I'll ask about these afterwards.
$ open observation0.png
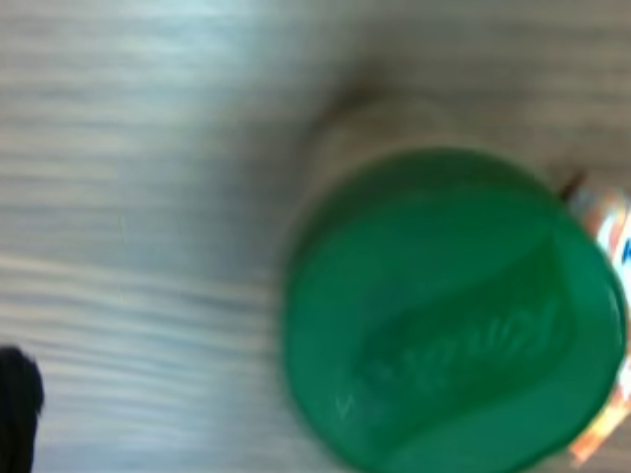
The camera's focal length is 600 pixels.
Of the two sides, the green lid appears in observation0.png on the right.
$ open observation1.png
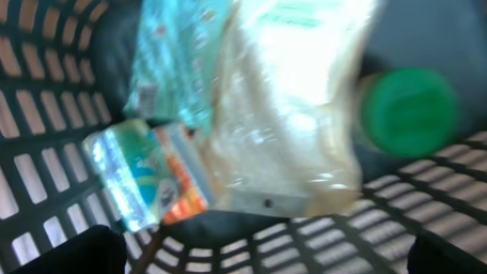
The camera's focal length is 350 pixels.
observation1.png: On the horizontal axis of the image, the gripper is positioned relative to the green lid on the left.
